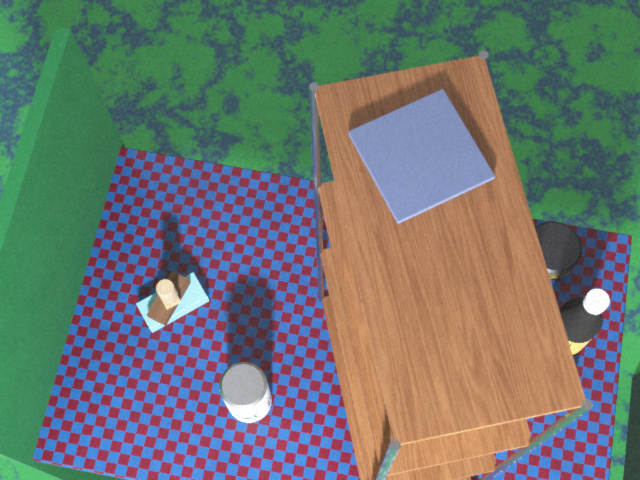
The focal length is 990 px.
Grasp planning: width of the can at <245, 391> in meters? Looks like 0.06 meters.
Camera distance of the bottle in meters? Depth: 1.33 meters.
